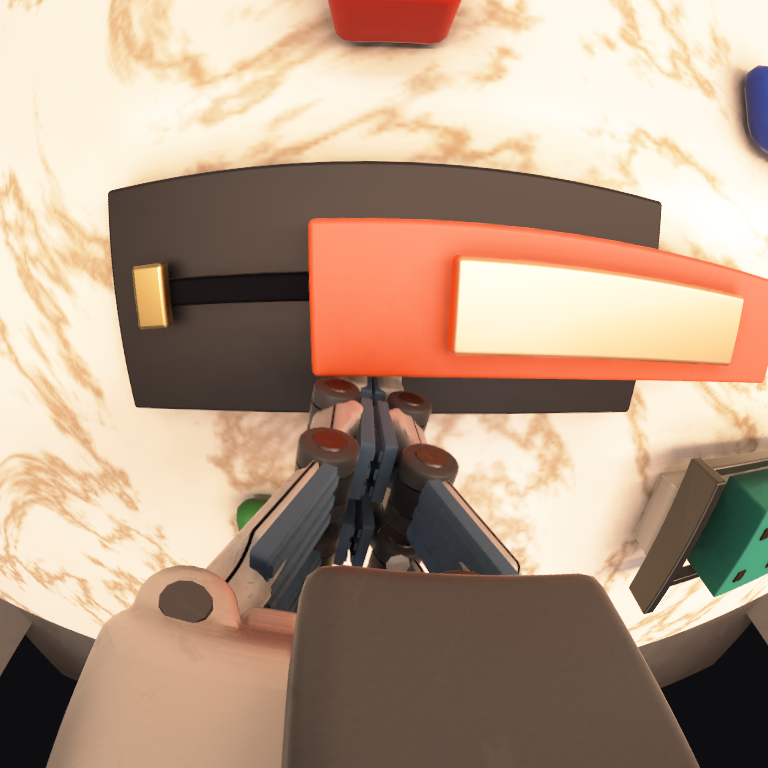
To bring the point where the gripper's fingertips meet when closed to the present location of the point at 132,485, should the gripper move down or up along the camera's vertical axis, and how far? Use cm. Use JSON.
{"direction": "down", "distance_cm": 4.7}

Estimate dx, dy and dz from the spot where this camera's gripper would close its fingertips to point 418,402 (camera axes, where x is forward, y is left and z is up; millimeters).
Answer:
(-22, -21, 14)

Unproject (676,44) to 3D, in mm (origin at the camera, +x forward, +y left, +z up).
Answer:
(118, -164, 190)

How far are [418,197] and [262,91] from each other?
0.295ft

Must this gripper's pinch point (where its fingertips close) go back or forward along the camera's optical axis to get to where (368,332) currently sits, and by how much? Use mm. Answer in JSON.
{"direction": "back", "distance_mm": 27}

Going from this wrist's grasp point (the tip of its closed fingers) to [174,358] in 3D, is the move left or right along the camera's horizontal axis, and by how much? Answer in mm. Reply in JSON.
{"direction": "left", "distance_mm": 89}

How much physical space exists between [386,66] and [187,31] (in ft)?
0.338

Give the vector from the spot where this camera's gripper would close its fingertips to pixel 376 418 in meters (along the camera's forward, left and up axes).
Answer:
(-0.031, -0.007, 0.009)

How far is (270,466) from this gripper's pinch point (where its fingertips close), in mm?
87

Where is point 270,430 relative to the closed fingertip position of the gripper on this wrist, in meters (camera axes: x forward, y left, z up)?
(0.055, 0.051, -0.005)

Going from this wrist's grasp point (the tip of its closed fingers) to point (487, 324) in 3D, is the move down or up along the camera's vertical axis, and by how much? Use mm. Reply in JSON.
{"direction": "up", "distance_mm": 37}

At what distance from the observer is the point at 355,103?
14.3cm

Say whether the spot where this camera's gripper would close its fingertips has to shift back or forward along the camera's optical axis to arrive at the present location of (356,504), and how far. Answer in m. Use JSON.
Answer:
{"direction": "back", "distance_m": 0.025}

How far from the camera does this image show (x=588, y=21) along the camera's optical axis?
120 millimetres

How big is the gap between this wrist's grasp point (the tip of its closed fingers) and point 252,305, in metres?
0.071

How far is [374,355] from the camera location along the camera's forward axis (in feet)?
0.407

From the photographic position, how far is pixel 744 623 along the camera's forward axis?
222.1 cm

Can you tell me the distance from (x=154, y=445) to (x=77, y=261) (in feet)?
0.380

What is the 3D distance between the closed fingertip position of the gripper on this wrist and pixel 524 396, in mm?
82

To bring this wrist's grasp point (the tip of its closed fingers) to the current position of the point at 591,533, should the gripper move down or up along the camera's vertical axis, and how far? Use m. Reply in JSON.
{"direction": "down", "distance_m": 0.086}
